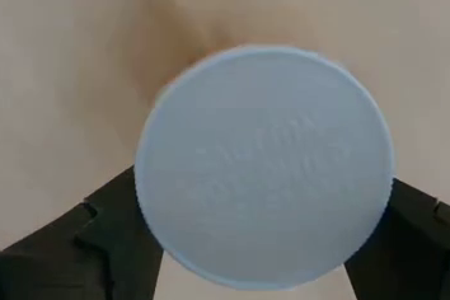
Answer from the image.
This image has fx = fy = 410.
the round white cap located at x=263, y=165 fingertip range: 39 millimetres.
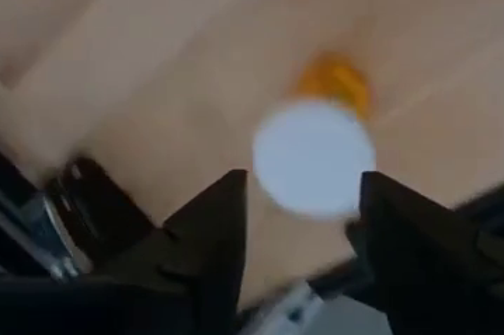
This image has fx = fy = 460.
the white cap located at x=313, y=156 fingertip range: 68 millimetres.
